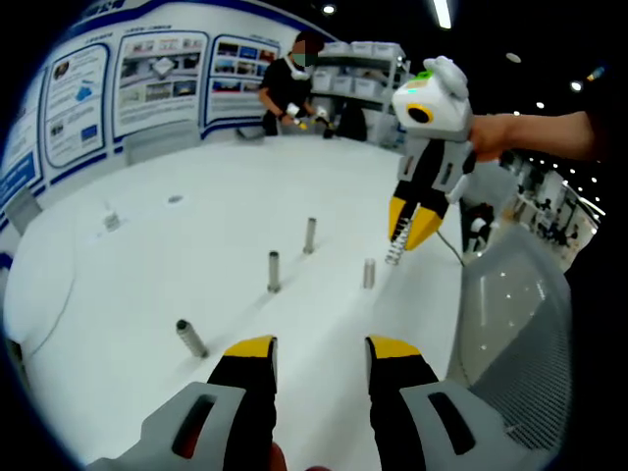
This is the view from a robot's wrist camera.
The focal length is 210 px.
The point at [239, 112] is at a depth of 200.1cm.
The point at [257, 285] is at a depth of 25.6cm.
The point at [156, 258] is at a depth of 25.2cm.
The point at [172, 391] is at a depth of 12.1cm.
